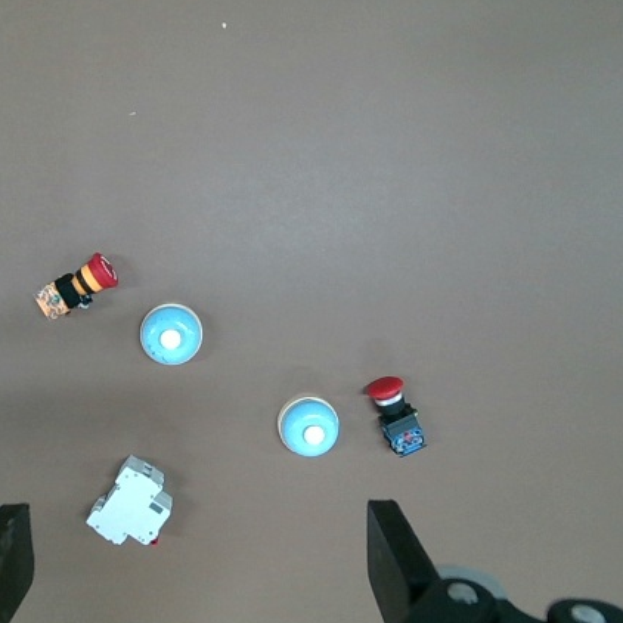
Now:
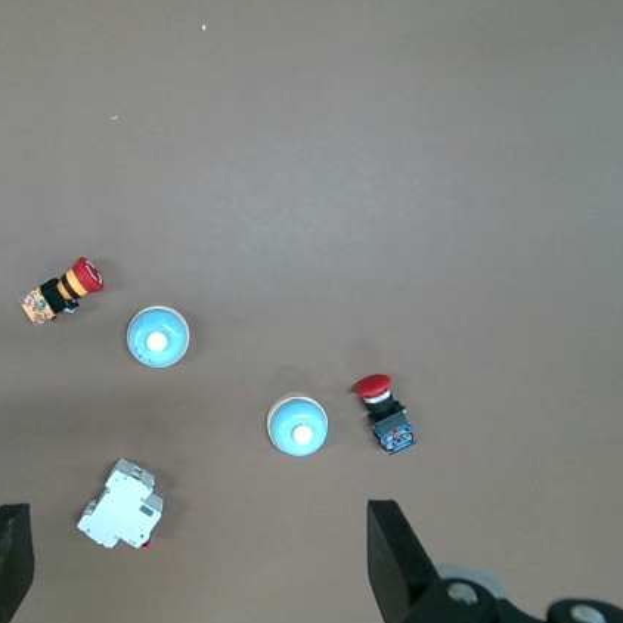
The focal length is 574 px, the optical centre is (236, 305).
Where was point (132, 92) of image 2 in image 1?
[151, 88]
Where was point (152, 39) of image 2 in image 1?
[173, 35]
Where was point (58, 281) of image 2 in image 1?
[72, 276]
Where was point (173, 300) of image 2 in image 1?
[187, 298]
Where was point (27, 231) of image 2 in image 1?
[42, 225]
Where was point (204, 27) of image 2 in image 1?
[224, 25]
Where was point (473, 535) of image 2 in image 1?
[480, 539]
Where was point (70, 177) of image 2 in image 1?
[86, 173]
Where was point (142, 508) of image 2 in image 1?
[151, 505]
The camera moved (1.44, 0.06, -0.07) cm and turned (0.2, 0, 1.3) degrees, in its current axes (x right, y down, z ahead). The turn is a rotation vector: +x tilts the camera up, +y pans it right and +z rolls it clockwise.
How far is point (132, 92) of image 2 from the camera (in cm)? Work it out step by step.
In image 1: (151, 88)
Lens distortion: small
Without the rotation = (151, 88) rotated by (-0.2, 0, -1.3) degrees = (146, 92)
Parallax in x = 146 - 132 = 14 px
Pixels from centre = 146 - 236 = -90 px
Depth = (focal length * move right - pixels from centre * move ahead) / parallax = (574 * 1.44 - (-90) * (-0.07)) / 14 = (826.56 - 6.3) / 14 = 820.26 / 14 = 58.6 cm
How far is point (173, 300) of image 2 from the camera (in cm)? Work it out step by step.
In image 1: (187, 298)
Lens distortion: small
Without the rotation = (187, 298) rotated by (-0.2, 0, -1.3) degrees = (187, 301)
Parallax in x = 187 - 173 = 14 px
Pixels from centre = 187 - 236 = -49 px
Depth = (focal length * move right - pixels from centre * move ahead) / parallax = (574 * 1.44 - (-49) * (-0.07)) / 14 = (826.56 - 3.43) / 14 = 823.13 / 14 = 58.8 cm
